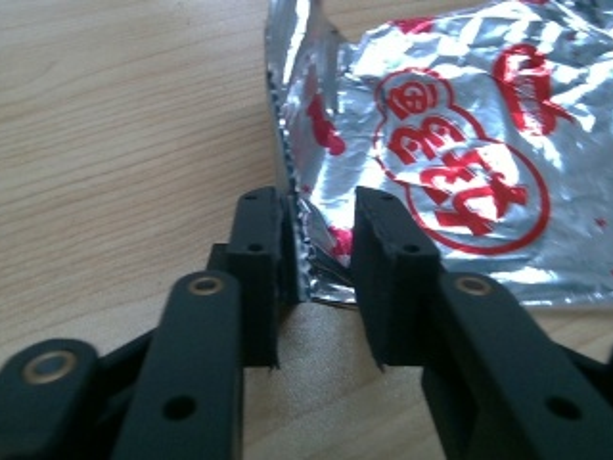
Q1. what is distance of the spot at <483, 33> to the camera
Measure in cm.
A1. 14.8 cm

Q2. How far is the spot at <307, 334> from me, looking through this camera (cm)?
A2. 10.4 cm

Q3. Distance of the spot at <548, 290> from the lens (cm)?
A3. 10.3 cm

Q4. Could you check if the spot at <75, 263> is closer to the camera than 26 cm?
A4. Yes

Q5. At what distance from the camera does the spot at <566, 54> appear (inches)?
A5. 5.7 in

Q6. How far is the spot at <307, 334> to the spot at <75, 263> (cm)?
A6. 6.5 cm

